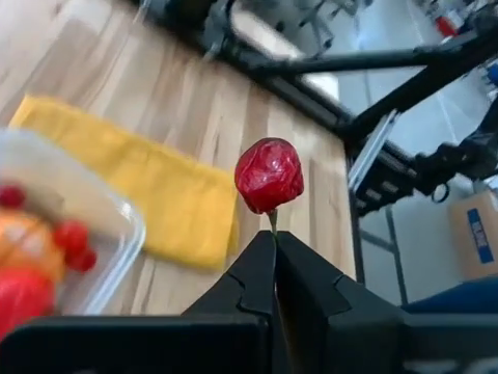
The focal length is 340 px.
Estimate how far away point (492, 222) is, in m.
2.750
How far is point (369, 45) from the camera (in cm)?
354.0
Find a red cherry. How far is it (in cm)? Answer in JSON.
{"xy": [71, 233], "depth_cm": 26.2}
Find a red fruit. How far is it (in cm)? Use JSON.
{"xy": [5, 193], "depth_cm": 25.3}
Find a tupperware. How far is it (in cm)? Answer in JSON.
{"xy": [10, 155], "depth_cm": 23.7}
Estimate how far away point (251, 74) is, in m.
0.561
